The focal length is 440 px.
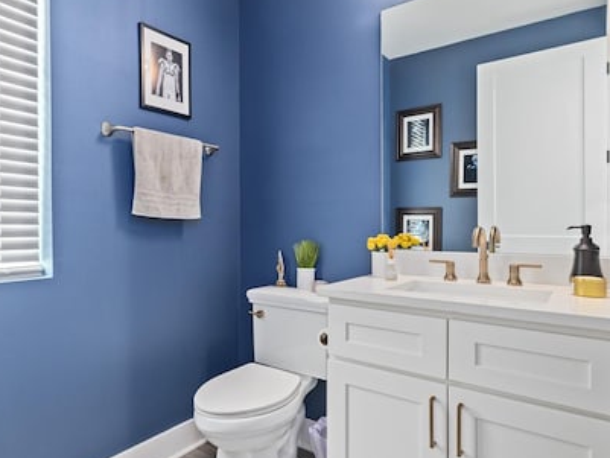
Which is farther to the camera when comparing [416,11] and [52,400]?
[416,11]

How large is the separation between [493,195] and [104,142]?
4.99ft

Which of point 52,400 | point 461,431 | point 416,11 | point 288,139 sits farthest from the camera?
point 288,139

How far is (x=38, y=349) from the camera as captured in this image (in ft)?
4.85

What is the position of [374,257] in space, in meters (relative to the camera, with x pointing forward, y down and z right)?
(1.93, 0.12, 0.28)

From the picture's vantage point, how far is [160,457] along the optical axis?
1.92m

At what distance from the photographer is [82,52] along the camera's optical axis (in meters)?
1.64

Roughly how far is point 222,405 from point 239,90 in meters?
1.65

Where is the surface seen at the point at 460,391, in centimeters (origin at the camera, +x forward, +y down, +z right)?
(128, 45, 41)

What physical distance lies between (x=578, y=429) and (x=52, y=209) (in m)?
1.70

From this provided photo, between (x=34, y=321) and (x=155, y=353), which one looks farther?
(x=155, y=353)

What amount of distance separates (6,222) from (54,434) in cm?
80

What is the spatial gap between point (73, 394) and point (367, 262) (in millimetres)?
1333

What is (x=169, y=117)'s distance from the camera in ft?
6.60

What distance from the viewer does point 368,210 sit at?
2031mm

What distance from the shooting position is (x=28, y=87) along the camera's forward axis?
1475mm

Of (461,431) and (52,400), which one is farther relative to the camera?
(52,400)

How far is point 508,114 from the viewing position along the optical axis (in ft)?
5.62

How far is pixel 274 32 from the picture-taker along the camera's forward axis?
2.30 metres

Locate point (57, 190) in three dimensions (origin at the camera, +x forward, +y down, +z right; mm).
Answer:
(1539, -142, -927)

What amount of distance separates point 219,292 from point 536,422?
59.7 inches

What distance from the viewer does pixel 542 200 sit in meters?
1.67

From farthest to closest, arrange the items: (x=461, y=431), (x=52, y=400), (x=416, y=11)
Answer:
(x=416, y=11) > (x=52, y=400) > (x=461, y=431)
